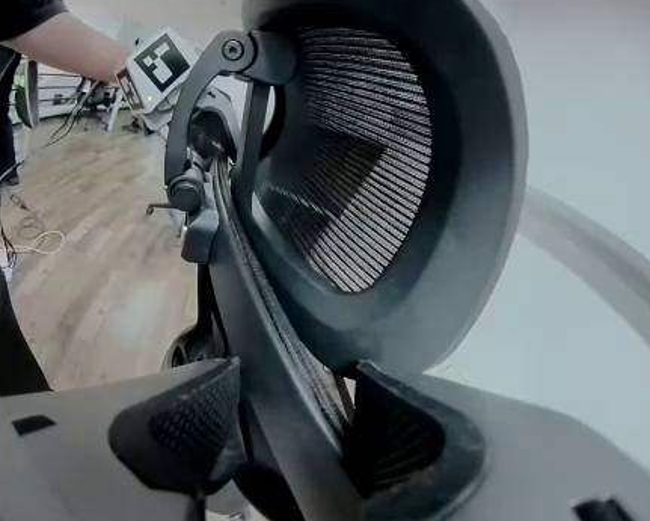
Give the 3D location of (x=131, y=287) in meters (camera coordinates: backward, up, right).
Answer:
(-1.042, -0.166, -1.098)

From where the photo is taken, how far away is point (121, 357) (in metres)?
0.749

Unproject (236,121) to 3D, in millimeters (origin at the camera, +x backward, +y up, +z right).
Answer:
(-281, 201, -125)

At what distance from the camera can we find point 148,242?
1385 mm

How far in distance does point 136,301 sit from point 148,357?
1.142ft

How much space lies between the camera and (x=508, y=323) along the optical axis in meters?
0.802

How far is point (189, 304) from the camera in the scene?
1260mm

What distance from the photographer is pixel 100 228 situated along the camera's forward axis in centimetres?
114.8

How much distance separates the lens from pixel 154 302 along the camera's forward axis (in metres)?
1.092

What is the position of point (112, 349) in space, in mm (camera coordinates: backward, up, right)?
(-741, -415, -942)

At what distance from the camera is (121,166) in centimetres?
187.1

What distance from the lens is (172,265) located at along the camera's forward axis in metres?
1.392

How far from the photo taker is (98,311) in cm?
80.4

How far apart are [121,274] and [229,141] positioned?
1.333 metres
